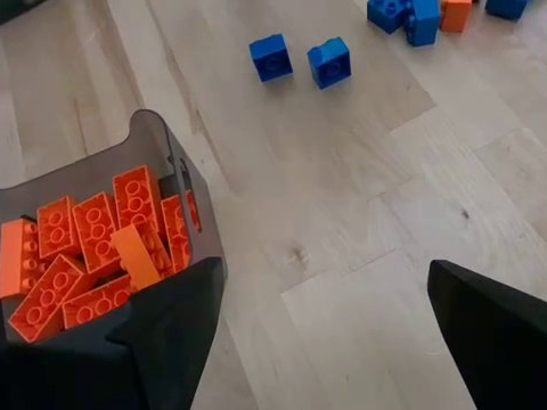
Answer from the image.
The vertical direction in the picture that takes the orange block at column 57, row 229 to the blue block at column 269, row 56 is up.
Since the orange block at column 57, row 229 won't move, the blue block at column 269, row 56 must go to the left in the image to meet it.
